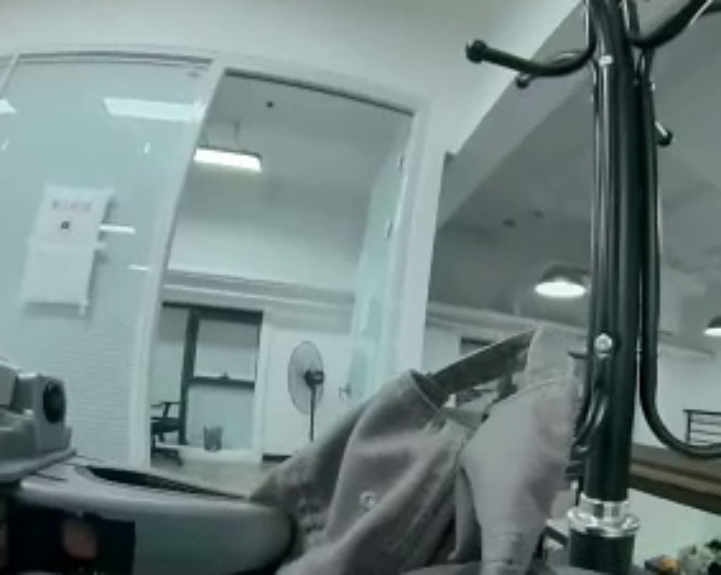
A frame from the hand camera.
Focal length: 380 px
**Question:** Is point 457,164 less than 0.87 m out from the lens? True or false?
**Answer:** False

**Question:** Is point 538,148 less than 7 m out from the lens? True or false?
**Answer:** True

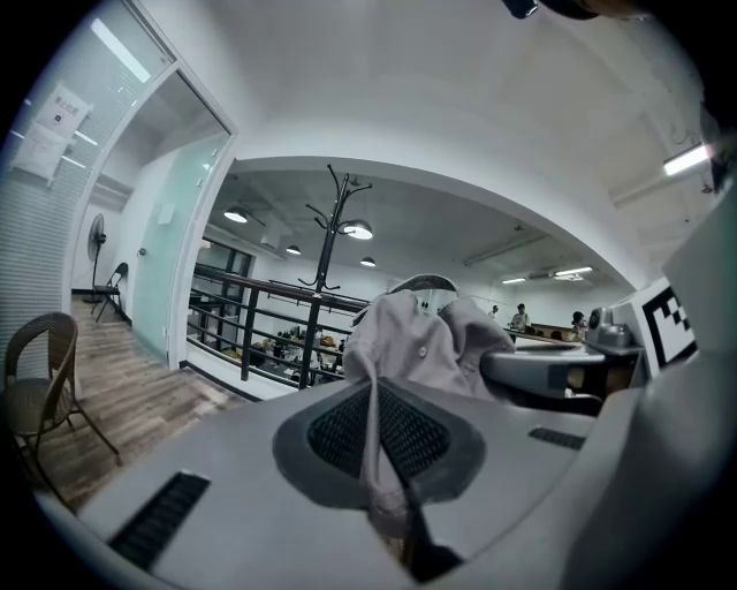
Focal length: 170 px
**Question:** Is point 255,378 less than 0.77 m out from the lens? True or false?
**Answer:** False

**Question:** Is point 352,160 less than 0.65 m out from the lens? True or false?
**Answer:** False

